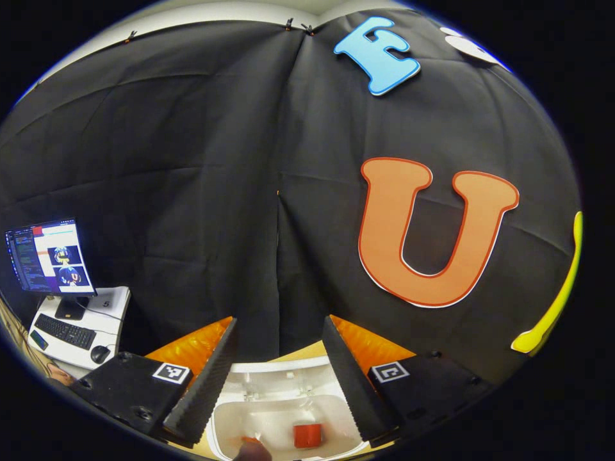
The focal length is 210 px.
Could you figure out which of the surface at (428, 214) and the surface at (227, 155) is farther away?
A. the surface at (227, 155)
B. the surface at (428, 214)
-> A.
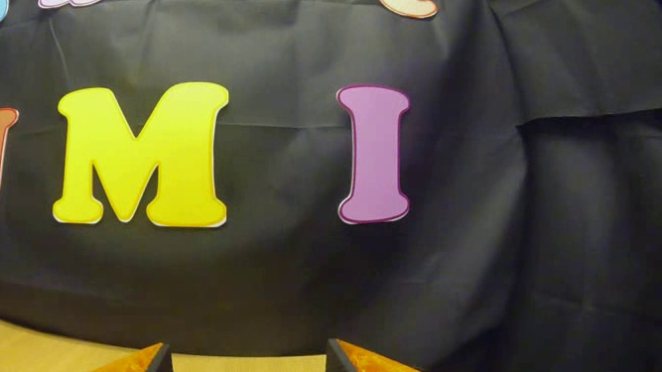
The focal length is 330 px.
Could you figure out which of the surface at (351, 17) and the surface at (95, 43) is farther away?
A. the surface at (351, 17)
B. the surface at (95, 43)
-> A.
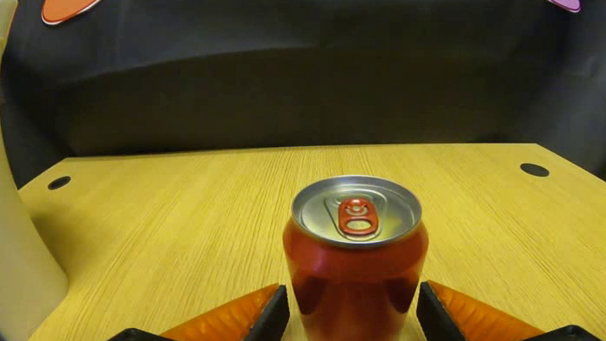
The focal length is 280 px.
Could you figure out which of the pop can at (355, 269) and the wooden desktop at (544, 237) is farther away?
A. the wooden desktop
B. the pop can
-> A.
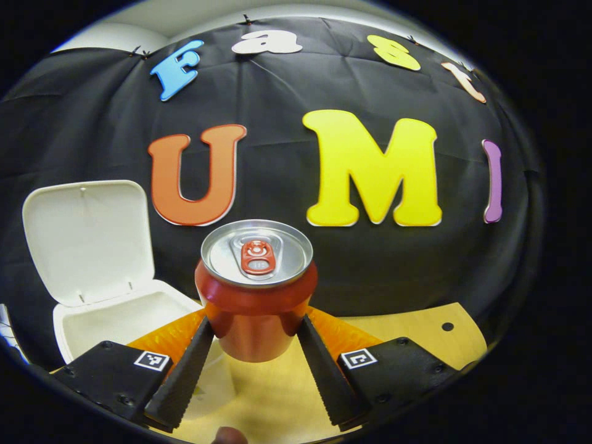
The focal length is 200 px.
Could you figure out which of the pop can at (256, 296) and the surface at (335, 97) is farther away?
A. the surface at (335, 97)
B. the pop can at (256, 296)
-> A.
